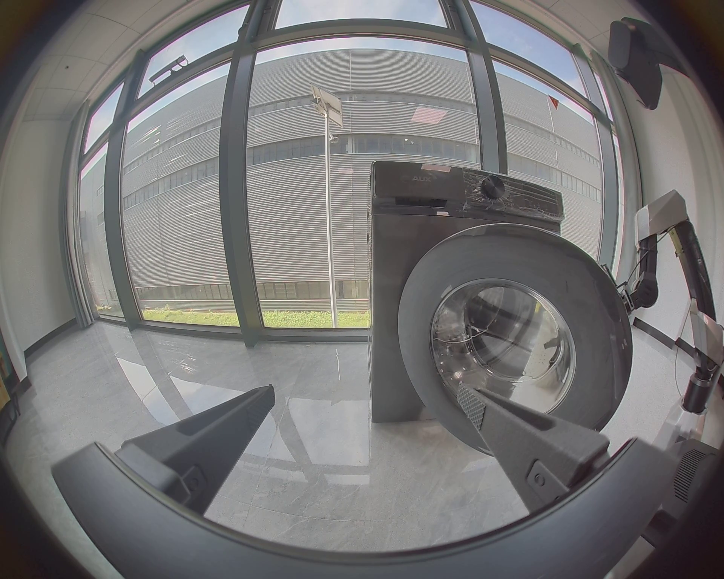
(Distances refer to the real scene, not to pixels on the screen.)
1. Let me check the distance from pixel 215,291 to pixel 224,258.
25.6 cm
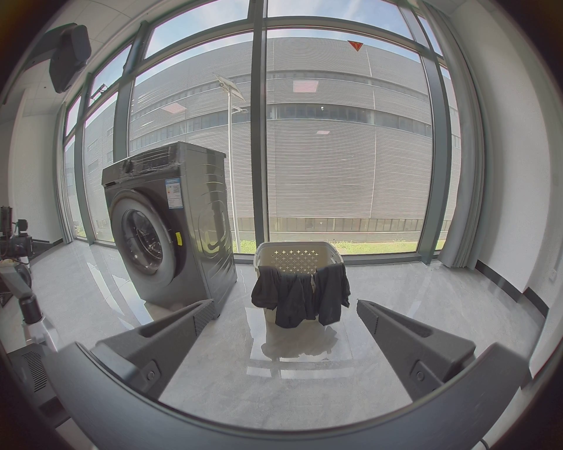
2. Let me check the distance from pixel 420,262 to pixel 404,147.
100.3 cm
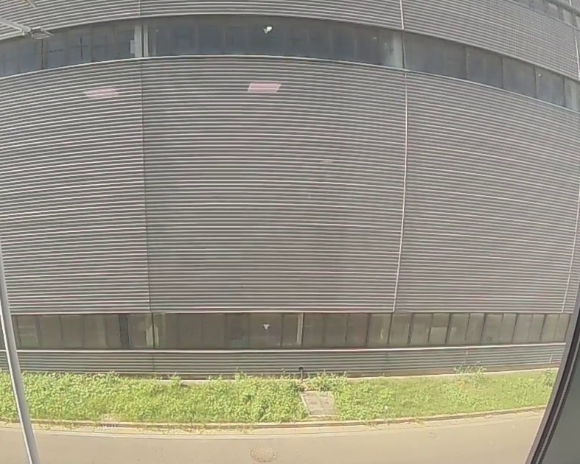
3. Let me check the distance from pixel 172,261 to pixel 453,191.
60.7 cm
